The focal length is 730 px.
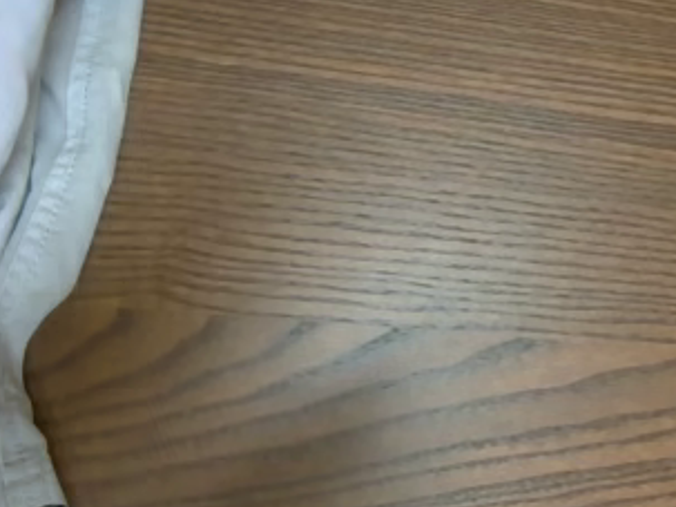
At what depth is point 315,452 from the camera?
261 millimetres

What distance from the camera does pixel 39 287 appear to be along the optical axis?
9.64 inches

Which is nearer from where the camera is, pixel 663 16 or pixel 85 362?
pixel 85 362

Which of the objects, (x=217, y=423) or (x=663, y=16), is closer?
(x=217, y=423)

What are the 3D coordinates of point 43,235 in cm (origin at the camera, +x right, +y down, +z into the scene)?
(-9.3, -0.5, 24.6)

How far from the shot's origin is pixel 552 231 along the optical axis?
0.916ft

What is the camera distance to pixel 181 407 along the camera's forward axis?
259 mm

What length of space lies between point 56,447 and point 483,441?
5.87 inches

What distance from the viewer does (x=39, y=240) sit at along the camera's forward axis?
245mm

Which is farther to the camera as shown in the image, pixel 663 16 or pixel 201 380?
pixel 663 16

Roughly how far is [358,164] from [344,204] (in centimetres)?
1.6

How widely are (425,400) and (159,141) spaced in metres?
0.13

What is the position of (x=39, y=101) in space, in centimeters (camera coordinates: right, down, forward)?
(-9.6, -4.9, 25.3)

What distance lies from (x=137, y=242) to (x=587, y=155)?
0.573 feet

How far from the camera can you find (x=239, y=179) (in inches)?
10.65

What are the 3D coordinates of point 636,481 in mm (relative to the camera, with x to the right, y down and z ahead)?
(118, 90, 271)

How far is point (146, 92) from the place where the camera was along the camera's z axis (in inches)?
10.69

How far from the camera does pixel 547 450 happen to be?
0.27 m

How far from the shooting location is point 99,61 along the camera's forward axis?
26.1 cm

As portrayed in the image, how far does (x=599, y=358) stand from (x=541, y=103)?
0.10 metres
